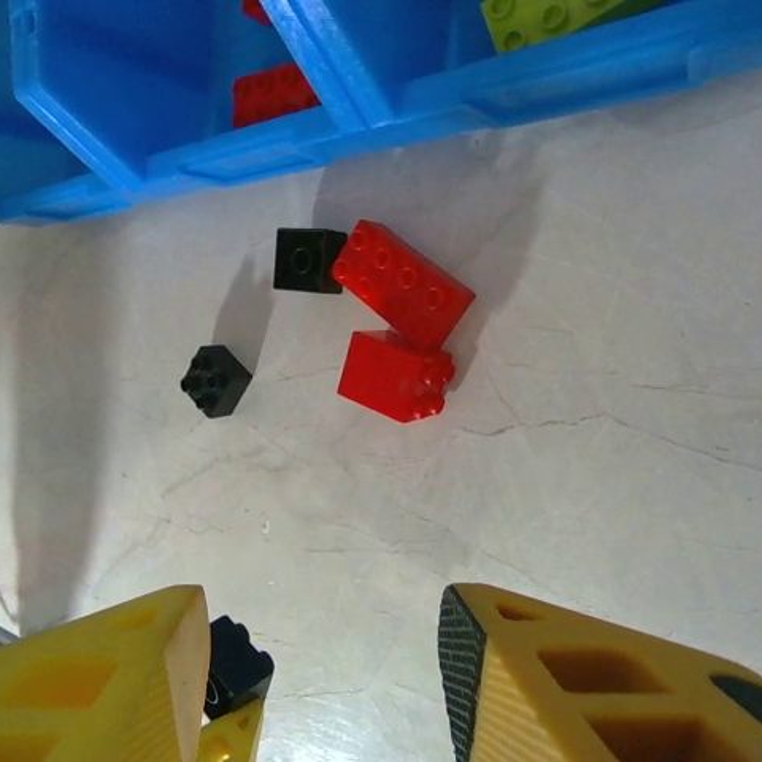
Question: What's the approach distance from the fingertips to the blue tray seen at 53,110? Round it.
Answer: 26 centimeters

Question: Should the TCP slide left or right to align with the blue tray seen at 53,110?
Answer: left

